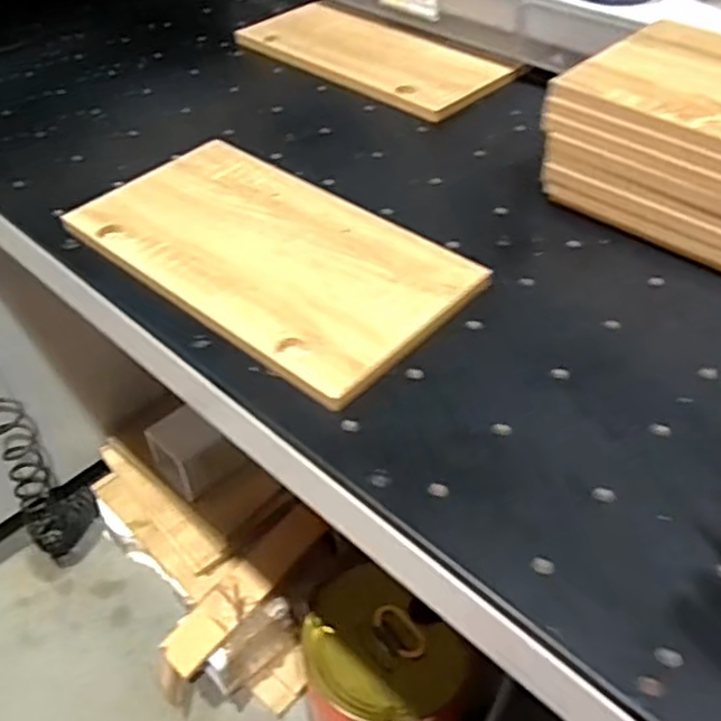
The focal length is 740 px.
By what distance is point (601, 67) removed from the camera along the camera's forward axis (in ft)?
2.188

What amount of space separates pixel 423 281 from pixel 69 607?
114.0cm

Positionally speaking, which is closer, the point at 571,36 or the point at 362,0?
the point at 571,36

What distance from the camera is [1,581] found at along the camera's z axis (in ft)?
4.706

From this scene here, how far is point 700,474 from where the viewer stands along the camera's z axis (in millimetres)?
511

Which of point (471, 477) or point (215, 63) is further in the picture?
point (215, 63)

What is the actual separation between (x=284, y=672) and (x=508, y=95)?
3.309 ft

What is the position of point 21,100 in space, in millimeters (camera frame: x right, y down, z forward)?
(-428, -329, 928)

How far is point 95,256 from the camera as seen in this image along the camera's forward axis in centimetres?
69.3

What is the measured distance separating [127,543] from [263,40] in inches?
38.74

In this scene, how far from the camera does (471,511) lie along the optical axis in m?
0.493

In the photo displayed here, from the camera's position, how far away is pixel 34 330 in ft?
4.170

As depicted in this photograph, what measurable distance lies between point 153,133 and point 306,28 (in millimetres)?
275

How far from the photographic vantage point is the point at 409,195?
2.467 ft

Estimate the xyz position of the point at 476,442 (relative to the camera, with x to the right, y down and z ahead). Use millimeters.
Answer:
(83, 59, 532)

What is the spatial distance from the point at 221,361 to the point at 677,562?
0.358 meters

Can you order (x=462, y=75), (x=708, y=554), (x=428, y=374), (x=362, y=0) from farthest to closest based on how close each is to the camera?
1. (x=362, y=0)
2. (x=462, y=75)
3. (x=428, y=374)
4. (x=708, y=554)

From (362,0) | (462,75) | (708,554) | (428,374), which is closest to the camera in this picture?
(708,554)

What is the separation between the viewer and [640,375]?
0.575m

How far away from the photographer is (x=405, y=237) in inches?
26.53

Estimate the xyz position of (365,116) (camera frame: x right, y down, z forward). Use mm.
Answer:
(6, -282, 857)

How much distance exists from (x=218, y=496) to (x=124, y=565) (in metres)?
0.289

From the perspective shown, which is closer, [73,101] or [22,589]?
[73,101]
